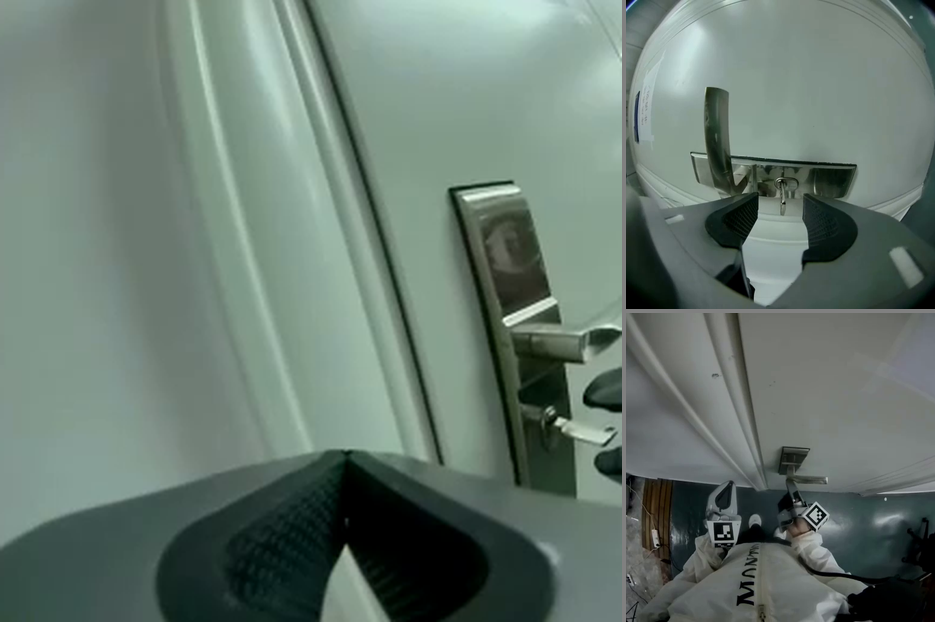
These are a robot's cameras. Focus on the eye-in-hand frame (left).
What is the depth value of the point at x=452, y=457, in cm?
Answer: approx. 20.6 cm
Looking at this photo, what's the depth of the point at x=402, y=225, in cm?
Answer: approx. 20.1 cm
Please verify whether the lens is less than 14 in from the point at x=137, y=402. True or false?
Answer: true
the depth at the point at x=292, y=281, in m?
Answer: approx. 0.171 m
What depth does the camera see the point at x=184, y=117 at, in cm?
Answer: approx. 15.3 cm
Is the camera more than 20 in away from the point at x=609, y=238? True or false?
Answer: false
